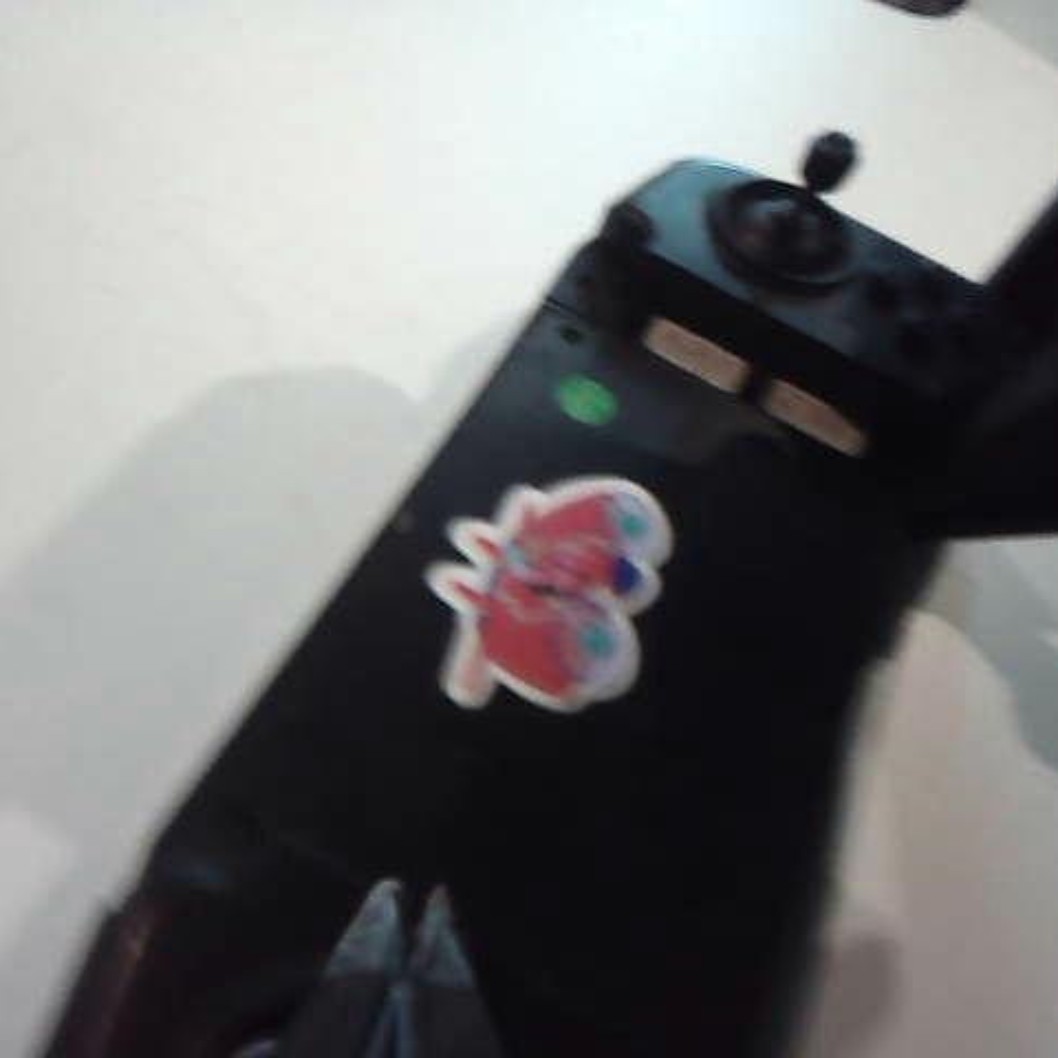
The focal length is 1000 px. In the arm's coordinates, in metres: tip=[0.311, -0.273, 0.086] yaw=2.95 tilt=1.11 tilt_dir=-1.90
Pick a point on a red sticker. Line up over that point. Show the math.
Red sticker: at (554, 591)
Going straight down, the gripper lands at: (328, 1015)
Gap right in the image ≈ 0.024 m
Gap up in the image ≈ 0.057 m
Image right, in the arm's axes = (cos(yaw), sin(yaw)) = (cos(2.95), sin(2.95)) = (-0.982, 0.190)
Image up, in the arm's axes = (-sin(yaw), cos(yaw)) = (-0.190, -0.982)
Move = gap right · image right + gap up · image up = 0.024 · (-0.982, 0.190) + 0.057 · (-0.190, -0.982) = (-0.034, -0.051) m
Target = tip + move = (0.311, -0.273) + (-0.034, -0.051) = (0.277, -0.324) m
Distance to move = √((-0.034)² + (-0.051)²) = 0.061 m
Lined up before the move (within 0.02 m)? 0.061 ≥ 0.02, so no
